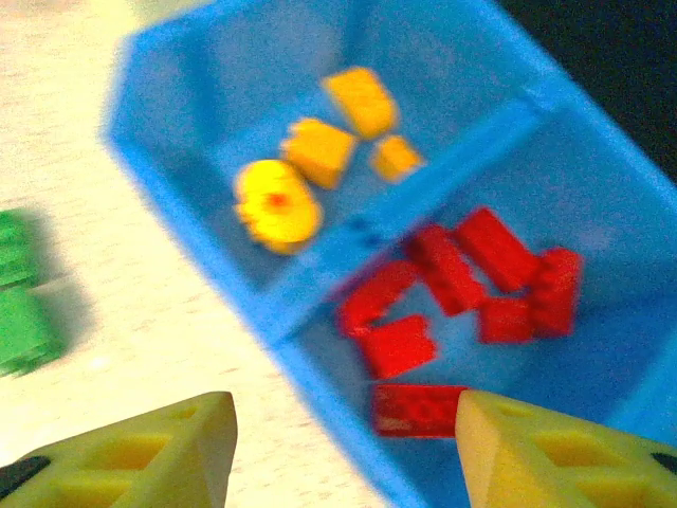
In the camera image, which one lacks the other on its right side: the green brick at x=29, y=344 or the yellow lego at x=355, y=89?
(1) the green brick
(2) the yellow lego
(2) the yellow lego

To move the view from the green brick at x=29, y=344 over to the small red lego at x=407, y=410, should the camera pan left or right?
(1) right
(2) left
(1) right

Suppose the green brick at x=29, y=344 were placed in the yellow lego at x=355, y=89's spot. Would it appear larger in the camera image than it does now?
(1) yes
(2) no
(2) no

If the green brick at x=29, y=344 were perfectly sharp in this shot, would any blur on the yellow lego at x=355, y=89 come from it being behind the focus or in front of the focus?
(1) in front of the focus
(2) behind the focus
(2) behind the focus

